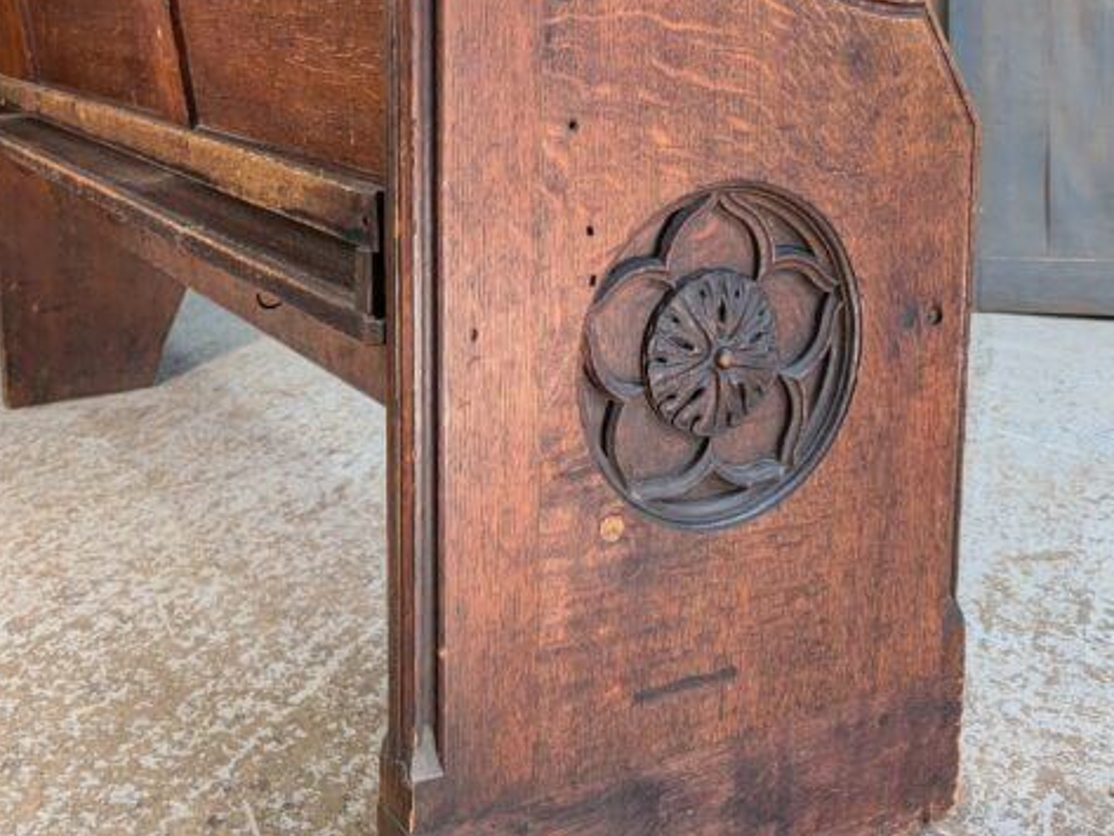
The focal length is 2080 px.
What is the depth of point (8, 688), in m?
2.117
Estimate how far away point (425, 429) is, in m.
1.538
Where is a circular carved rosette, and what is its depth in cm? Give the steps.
Position in the image: (719, 356)
Endpoints: (667, 521), (773, 191)
Apparent size = √((773 - 667)² + (521 - 191)²) = 347 px
Real size ≈ 27.8 cm
Distance = focal length · real size / apparent size = 2080 · 27.8 / 347 = 166.6 cm
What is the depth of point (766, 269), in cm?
167.8
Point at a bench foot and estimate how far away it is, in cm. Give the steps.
Position in the image: (71, 295)
Endpoints: (5, 154), (114, 389)
Apparent size = √((114 - 5)² + (389 - 154)²) = 259 px
Real size ≈ 38.6 cm
Distance = focal length · real size / apparent size = 2080 · 38.6 / 259 = 310.0 cm
